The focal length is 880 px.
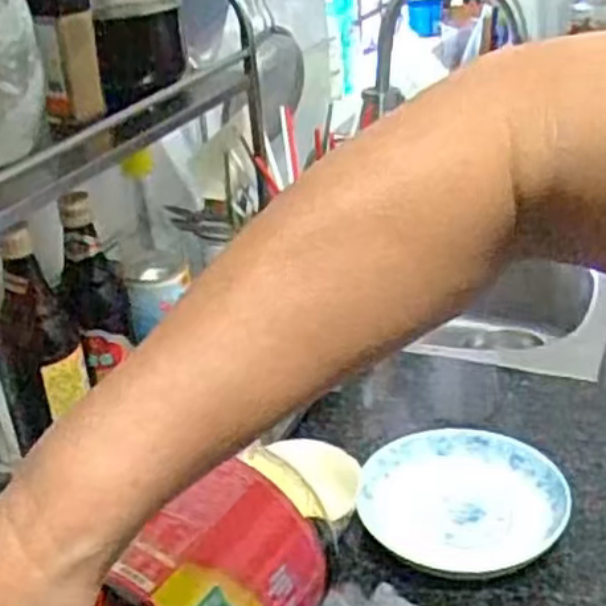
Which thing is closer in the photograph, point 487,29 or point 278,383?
point 278,383

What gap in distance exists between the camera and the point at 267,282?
296 millimetres

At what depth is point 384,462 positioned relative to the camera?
0.803 meters

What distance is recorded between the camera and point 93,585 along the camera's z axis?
0.902 feet

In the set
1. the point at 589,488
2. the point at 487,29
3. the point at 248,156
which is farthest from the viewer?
the point at 487,29

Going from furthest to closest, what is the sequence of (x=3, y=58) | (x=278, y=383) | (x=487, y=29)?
(x=487, y=29) > (x=3, y=58) > (x=278, y=383)

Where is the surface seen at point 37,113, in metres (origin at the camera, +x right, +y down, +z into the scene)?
(-0.189, -0.135, 0.624)

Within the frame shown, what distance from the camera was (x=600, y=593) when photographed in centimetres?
69.0

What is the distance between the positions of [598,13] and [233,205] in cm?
143.3

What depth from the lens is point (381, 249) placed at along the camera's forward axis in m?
0.303

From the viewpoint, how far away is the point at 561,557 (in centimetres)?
71.8

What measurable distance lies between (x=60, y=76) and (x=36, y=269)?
0.164 meters

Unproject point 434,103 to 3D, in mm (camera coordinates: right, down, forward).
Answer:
(48, -73, 322)

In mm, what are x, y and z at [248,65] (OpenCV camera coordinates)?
(-51, -219, 812)

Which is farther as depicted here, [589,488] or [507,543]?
[589,488]

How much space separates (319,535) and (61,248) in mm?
424

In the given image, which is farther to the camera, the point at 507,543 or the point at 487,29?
the point at 487,29

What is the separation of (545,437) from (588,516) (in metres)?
0.115

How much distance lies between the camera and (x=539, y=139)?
302 mm

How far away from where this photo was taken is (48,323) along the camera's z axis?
757 millimetres

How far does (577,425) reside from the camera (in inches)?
34.67

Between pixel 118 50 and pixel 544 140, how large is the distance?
0.510m
